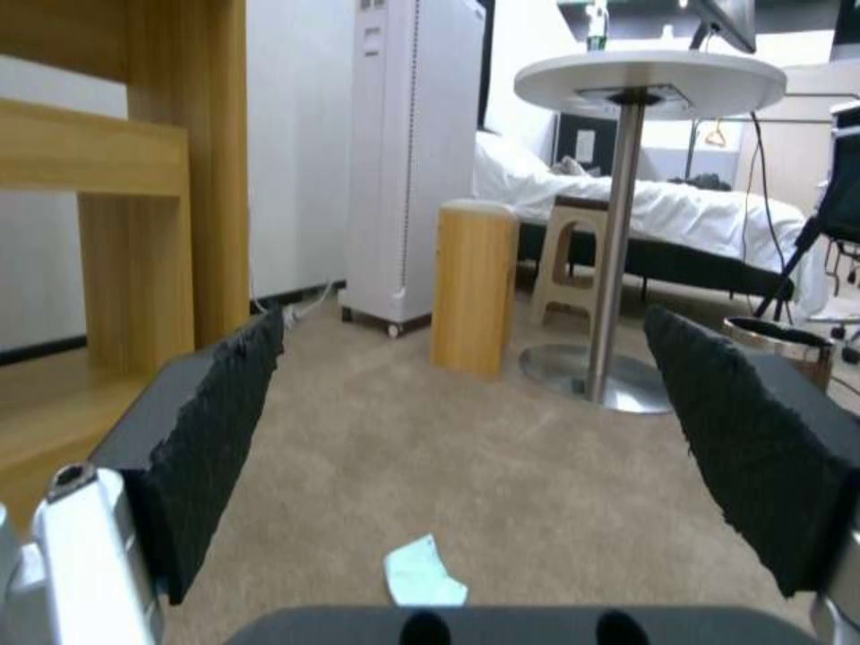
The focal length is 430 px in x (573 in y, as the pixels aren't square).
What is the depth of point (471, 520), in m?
0.782
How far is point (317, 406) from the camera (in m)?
1.122
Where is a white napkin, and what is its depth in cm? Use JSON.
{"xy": [419, 580], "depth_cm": 63.0}
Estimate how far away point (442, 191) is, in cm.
176.3
